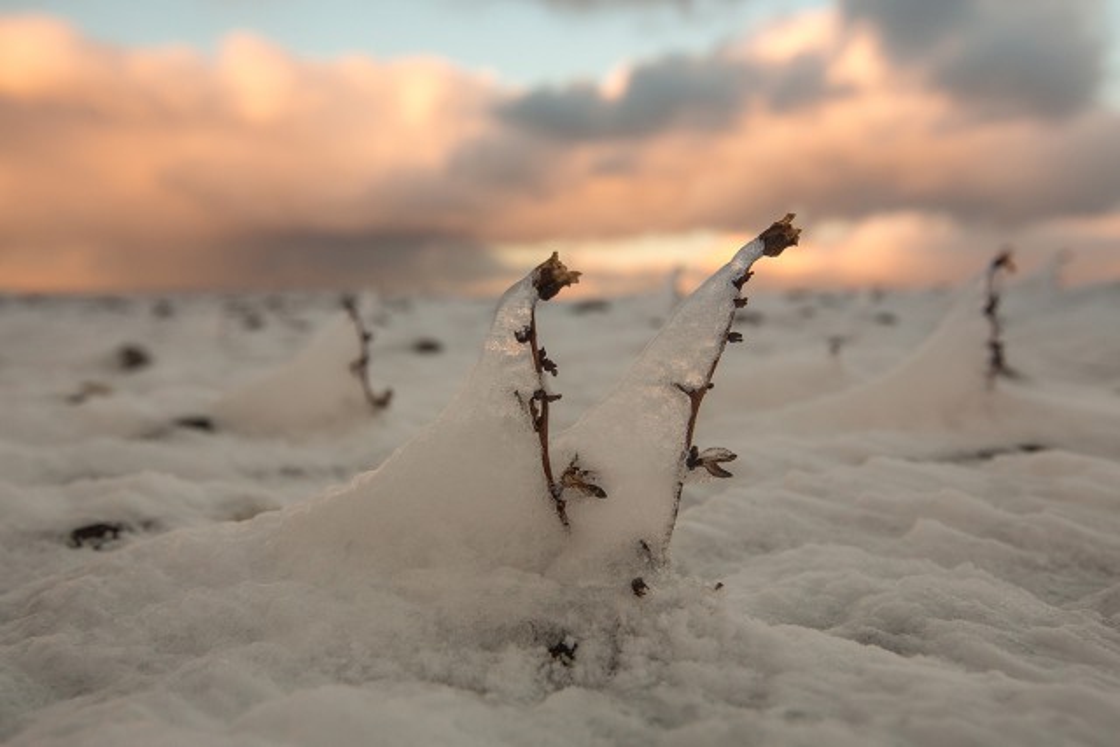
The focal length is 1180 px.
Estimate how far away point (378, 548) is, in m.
0.488
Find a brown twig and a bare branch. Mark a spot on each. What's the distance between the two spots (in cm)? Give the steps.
Brown twig: at (695, 396), depth ≈ 46.4 cm
Bare branch: at (541, 364), depth ≈ 46.0 cm
Difference in the image plane ≈ 6.2 cm
Depth difference = 46.4 − 46.0 = 0.4 cm
Total distance = √(difference in the image plane² + depth difference²) = √(6.2² + 0.4²) = 6.2 cm
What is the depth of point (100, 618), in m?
0.471
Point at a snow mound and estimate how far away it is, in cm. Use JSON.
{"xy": [303, 387], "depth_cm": 91.4}
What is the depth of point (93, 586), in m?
0.489
